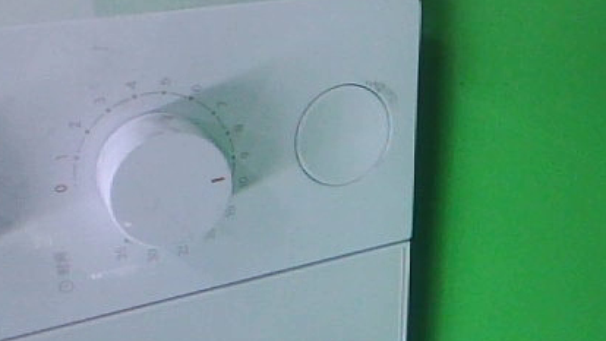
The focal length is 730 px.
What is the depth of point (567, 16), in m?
0.195
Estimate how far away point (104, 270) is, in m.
0.224
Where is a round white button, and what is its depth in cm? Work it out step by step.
Pixel: (341, 141)
Edges: (306, 170), (378, 98)
Size in the image = √((378 − 306)² + (170 − 98)²) = 102 px
True size ≈ 3.2 cm
Depth = focal length × true size ÷ size in the image = 730 × 3.2 ÷ 102 = 22.9 cm
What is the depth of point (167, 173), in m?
0.203
